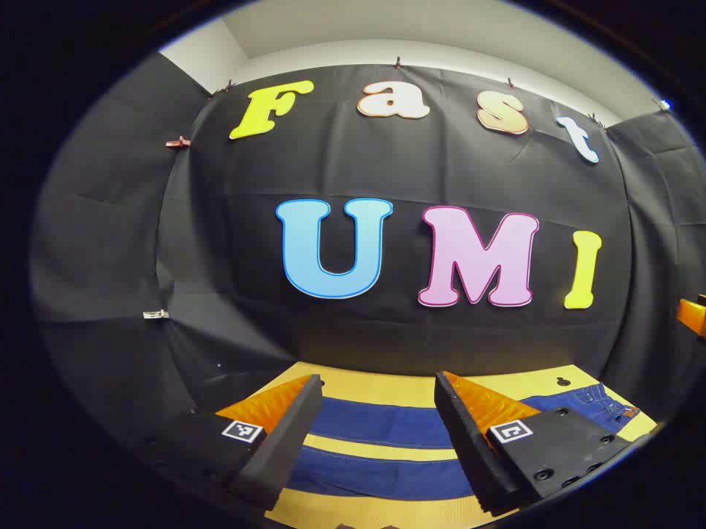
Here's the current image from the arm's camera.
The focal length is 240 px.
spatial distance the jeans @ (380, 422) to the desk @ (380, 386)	217 mm.
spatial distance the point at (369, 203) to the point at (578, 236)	751 mm.
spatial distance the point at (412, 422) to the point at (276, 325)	578 mm.
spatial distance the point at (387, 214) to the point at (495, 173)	417 mm.
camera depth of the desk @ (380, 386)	679 mm.
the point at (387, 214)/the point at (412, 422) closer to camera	The point at (412, 422).
